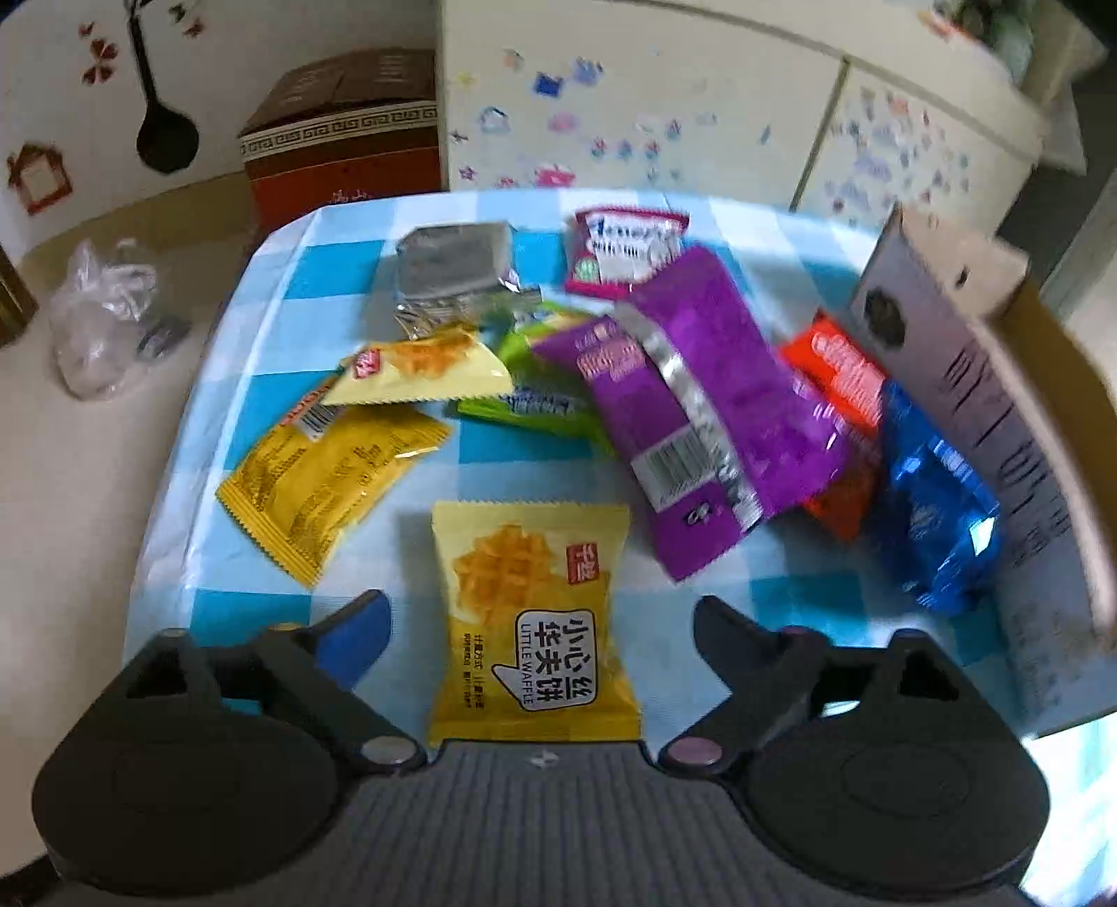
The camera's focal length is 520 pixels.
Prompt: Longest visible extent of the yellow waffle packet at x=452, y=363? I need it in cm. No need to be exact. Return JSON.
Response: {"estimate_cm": 6}

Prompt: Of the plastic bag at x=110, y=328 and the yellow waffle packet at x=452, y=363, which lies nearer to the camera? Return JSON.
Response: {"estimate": "yellow waffle packet"}

